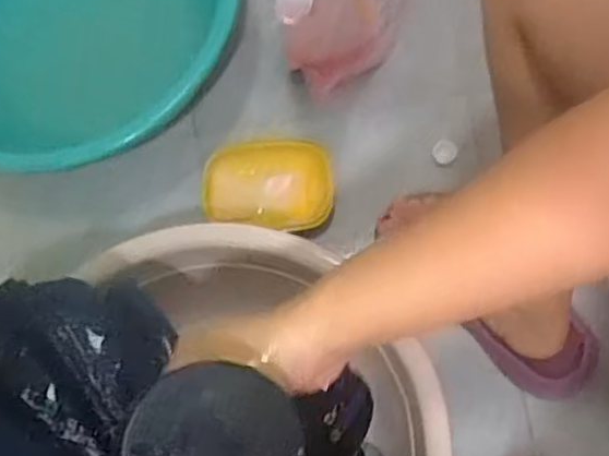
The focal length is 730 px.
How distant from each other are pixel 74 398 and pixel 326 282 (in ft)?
0.680

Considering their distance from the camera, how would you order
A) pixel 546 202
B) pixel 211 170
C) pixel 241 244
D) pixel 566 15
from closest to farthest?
pixel 546 202, pixel 566 15, pixel 241 244, pixel 211 170

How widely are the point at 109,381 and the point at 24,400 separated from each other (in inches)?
2.13

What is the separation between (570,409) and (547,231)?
45.7 cm

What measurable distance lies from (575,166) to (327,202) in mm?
460

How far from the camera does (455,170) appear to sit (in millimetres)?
784

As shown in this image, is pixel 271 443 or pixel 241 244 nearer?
pixel 271 443

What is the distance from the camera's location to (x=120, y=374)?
48.9cm

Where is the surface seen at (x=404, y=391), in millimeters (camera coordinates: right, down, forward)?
(89, 145, 643)

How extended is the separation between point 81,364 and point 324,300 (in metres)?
0.200

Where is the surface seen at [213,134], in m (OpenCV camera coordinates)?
(-0.097, -0.099, 0.792)

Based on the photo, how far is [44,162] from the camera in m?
0.707

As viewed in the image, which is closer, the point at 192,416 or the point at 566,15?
the point at 192,416

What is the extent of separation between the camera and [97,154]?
71.1 cm

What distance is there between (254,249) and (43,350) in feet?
0.697

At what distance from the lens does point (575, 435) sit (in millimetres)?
724

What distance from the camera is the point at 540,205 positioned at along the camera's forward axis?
1.082ft

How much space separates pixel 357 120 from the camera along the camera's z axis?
789mm

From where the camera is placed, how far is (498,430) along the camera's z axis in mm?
738

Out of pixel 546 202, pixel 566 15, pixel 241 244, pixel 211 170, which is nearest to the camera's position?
pixel 546 202

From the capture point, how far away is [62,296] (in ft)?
1.673

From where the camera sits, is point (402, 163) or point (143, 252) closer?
point (143, 252)

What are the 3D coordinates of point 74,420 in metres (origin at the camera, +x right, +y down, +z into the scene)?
(-0.148, 0.125, 0.477)
